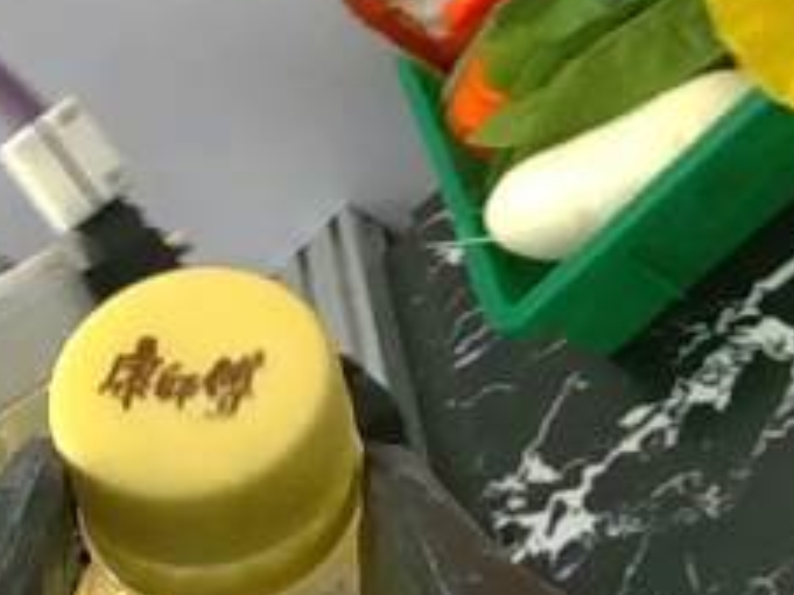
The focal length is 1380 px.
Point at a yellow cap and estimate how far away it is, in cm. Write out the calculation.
Position in the image: (204, 414)
Endpoints: (75, 481), (344, 391)
Size in the image = sqrt((344 - 75)**2 + (481 - 391)**2) = 284 px
Real size ~ 2.8 cm
Distance = focal length * real size / size in the image = 1380 * 2.8 / 284 = 13.6 cm
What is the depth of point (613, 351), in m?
0.604
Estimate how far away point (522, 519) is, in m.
0.604
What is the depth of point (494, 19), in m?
0.647
